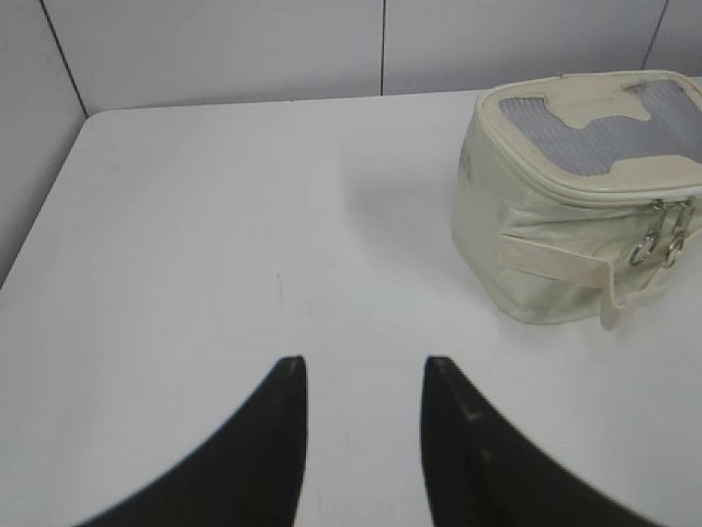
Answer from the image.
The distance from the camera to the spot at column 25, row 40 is 60.8 cm.
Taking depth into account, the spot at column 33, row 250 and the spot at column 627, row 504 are 56.8 cm apart.
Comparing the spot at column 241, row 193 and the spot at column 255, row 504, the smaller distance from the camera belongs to the spot at column 255, row 504.
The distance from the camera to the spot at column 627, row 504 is 36.7 cm.
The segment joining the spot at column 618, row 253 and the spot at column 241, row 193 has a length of 38.5 cm.
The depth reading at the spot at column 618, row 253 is 41.7 cm.
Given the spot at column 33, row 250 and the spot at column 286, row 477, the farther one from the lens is the spot at column 33, row 250.
